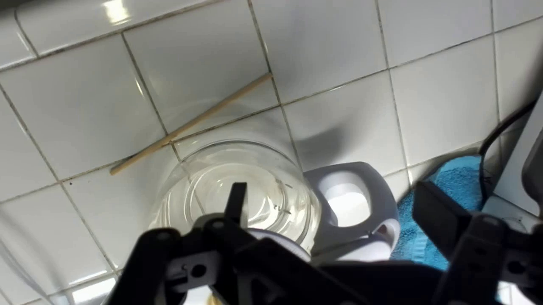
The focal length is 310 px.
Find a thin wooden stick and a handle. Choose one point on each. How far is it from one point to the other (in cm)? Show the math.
Thin wooden stick: at (155, 146), depth ≈ 29.8 cm
Handle: at (334, 178), depth ≈ 28.8 cm
Offset across the image ≈ 17.2 cm
Depth offset = 29.8 - 28.8 = 1.0 cm
Total distance = sqrt(offset across the image^2 + depth offset^2) = sqrt(17.2^2 + 1.0^2) = 17.2 cm
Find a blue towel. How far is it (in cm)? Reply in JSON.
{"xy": [455, 178], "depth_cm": 34.9}
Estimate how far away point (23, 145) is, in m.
0.28
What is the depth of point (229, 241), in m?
0.10
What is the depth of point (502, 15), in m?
0.30
